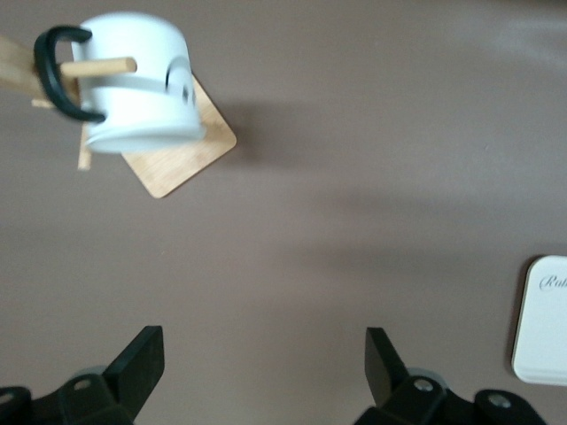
From the spot at x=74, y=119 to the cup at x=133, y=102 it is 1.6 inches.
The distance from the camera to the cup at x=133, y=102 is 9.6 inches.
Ranking the spot at x=74, y=119 and the spot at x=490, y=342 by depth, the farther comes out as the spot at x=490, y=342.
The 3D distance between the spot at x=380, y=123 and the spot at x=258, y=110 comes to 7.6 inches.
The distance between the lens and the spot at x=415, y=151 is 21.3 inches.
Going straight from the spot at x=469, y=315 to the spot at x=490, y=342 covers 2.4 inches.
From the viewpoint of this photo, the spot at x=17, y=214 is 21.7 inches away.
